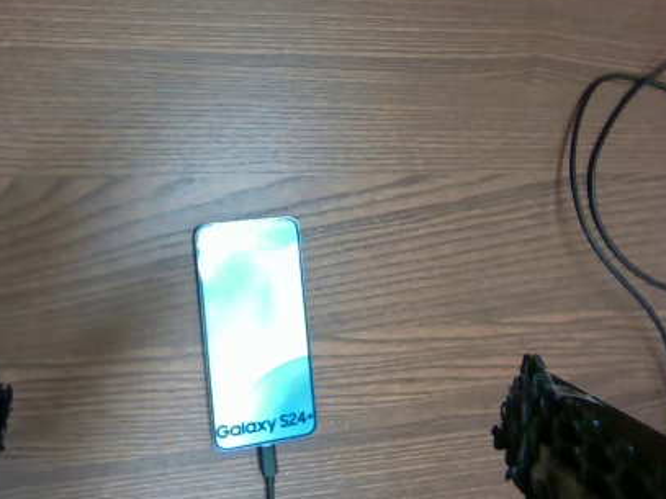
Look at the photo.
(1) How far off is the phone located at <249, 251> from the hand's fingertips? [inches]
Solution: ~11 inches
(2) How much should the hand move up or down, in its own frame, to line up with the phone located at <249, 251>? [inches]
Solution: 5 inches down
